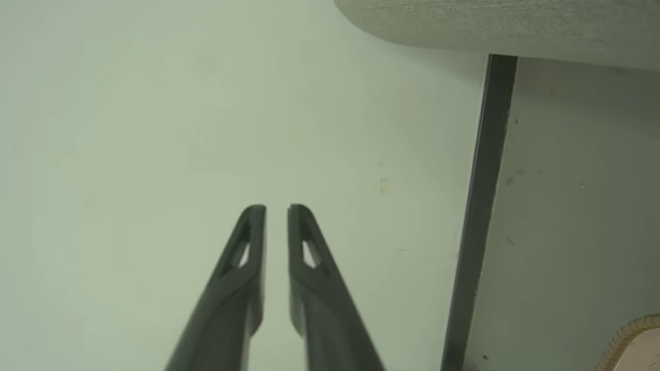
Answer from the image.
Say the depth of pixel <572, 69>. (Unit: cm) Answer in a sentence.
In this image, the depth of pixel <572, 69> is roughly 54.7 cm.
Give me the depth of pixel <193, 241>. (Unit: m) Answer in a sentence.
From where the picture was taken, pixel <193, 241> is about 0.606 m away.
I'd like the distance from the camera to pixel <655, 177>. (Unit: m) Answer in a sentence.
Pixel <655, 177> sits 0.461 m from the camera.
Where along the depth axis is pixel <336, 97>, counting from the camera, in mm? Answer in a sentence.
The range from the camera to pixel <336, 97> is 581 mm.
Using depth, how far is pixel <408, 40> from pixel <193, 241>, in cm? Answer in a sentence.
Taking depth into account, pixel <408, 40> and pixel <193, 241> are 42.6 cm apart.
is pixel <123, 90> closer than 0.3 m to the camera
no
